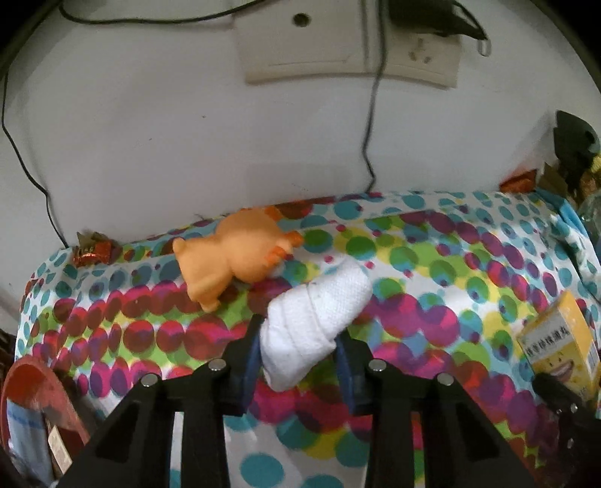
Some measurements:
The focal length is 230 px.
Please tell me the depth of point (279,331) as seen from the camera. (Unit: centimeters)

It's about 9.5 cm away.

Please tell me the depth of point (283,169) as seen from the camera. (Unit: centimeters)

It's about 18.4 cm away.

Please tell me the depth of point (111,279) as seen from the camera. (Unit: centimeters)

It's about 17.9 cm away.

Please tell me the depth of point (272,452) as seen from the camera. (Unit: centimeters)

It's about 9.4 cm away.

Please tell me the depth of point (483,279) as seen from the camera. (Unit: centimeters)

It's about 14.2 cm away.

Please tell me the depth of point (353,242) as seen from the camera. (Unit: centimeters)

It's about 17.8 cm away.

